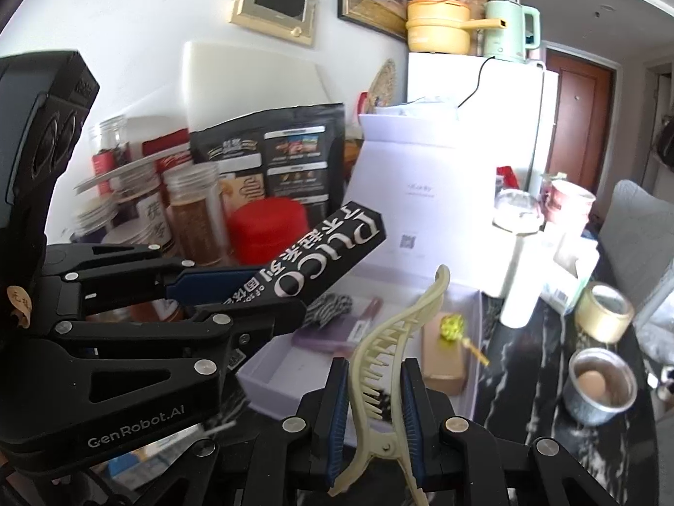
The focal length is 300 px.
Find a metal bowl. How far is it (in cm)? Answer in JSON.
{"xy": [599, 386], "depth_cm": 26.6}
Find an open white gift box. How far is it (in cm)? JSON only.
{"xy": [431, 198], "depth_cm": 41.8}
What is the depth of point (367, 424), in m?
0.10
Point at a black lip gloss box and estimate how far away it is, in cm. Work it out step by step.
Position in the image: (323, 257)
Edges: (292, 244), (327, 290)
Apparent span = sqrt((327 - 292)**2 + (290 - 244)**2) = 58 px
Actual span ~ 3.1 cm
Distance from the camera = focal length * actual span / apparent span = 300 * 3.1 / 58 = 16.0 cm
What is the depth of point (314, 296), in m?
0.15
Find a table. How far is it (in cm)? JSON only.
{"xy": [528, 394], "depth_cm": 30.9}
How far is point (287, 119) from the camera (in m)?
0.37
